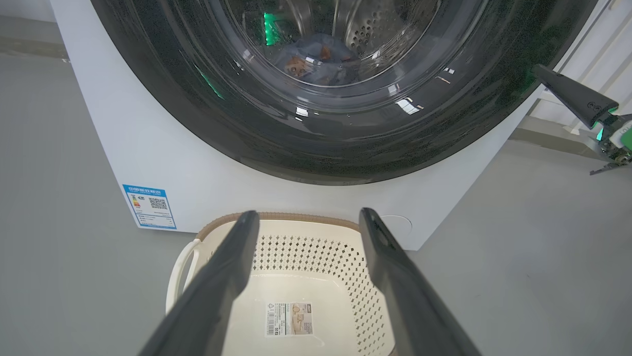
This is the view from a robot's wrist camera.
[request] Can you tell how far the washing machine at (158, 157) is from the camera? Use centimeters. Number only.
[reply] 36.0
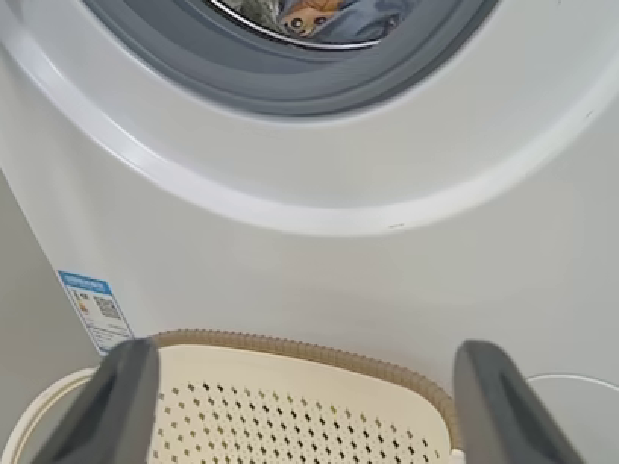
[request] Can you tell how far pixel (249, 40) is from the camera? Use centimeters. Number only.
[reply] 50.9
